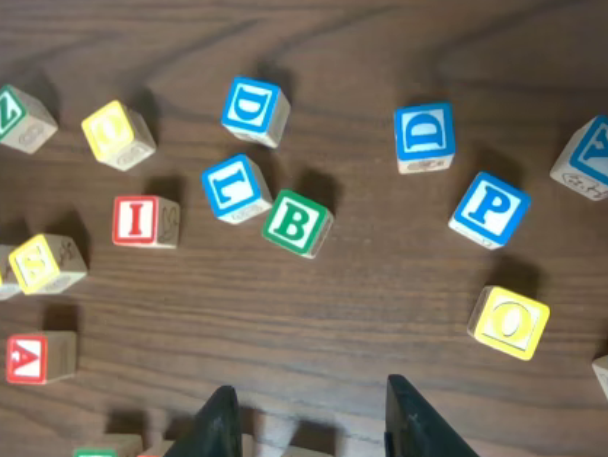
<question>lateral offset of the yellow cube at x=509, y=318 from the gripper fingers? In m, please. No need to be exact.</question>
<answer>Just about 0.11 meters to the right.</answer>
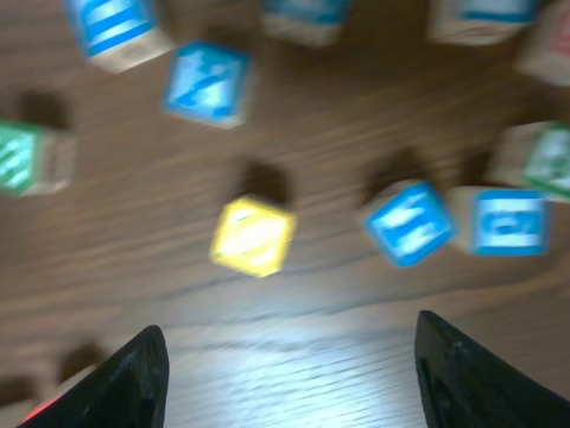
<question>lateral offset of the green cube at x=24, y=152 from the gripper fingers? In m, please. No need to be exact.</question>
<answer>Just about 0.13 meters to the left.</answer>
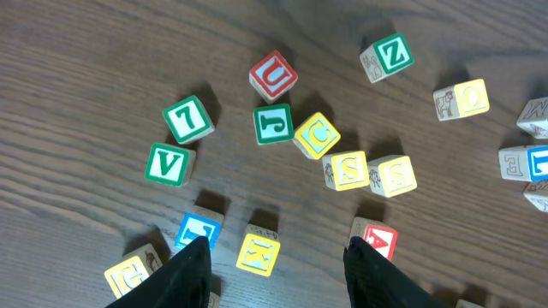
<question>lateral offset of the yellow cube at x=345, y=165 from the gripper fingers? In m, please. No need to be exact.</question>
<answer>Just about 0.06 meters to the right.</answer>
